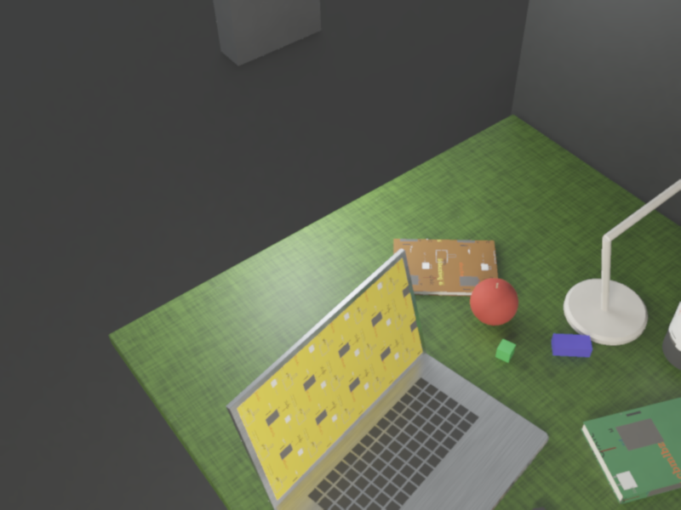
From where this photo was taken, how far away is the book at (448,264) (metres)? Roughly is fine.
around 1.4 meters
Give the depth of the spot at pixel (196,180) relative to the camera. [metres] Roughly is fine.
around 2.9 meters
What is the true 3D distance from the book at (448,264) to the cube at (505,350) (metres)? Roughly is fine.
around 0.2 meters
How much distance separates the camera from the cube at (505,350) (metres)? Roughly is fine.
around 1.3 meters
